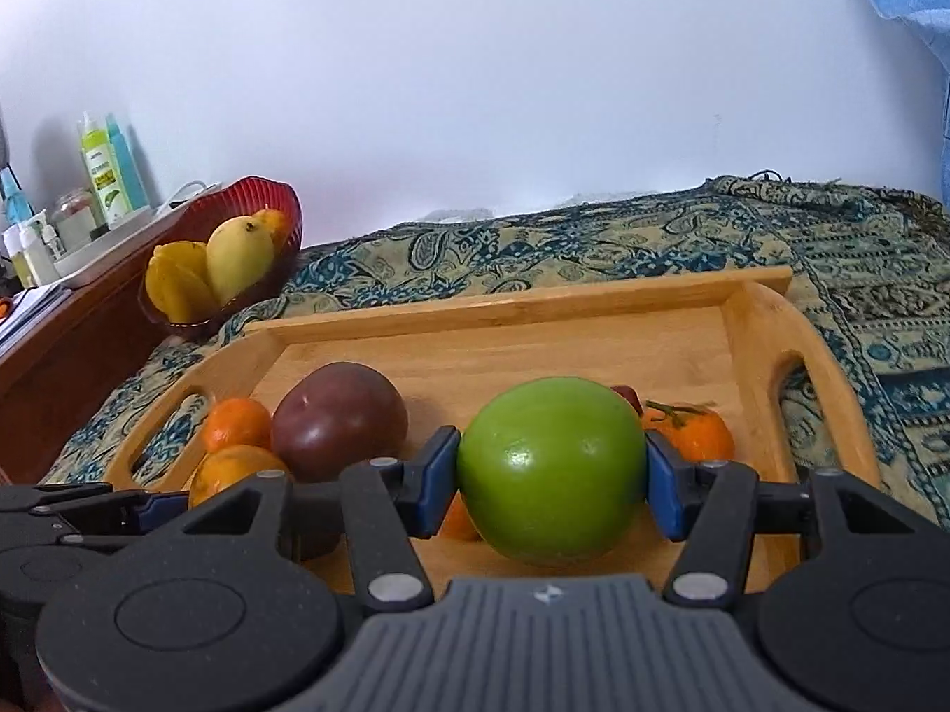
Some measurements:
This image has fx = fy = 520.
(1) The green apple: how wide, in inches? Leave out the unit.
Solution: 1.8
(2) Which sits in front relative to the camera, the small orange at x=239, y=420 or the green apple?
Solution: green apple
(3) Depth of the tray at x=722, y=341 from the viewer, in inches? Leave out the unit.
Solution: 10.1
